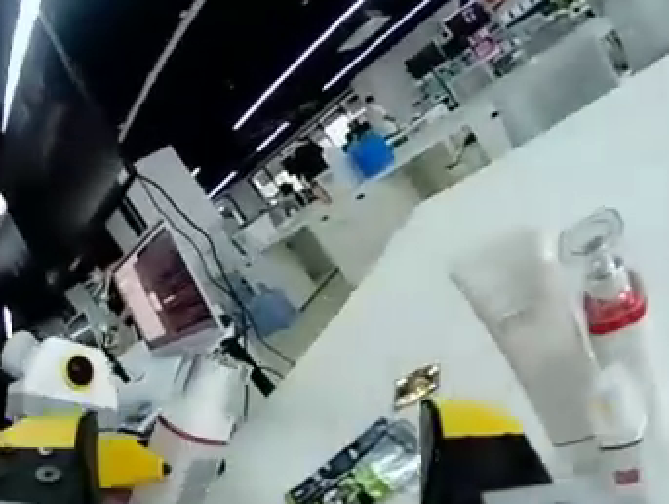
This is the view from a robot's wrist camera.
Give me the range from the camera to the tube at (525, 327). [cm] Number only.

20.6

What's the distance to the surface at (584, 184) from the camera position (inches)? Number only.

23.2

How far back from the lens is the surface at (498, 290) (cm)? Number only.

20.8

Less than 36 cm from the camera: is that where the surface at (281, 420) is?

No

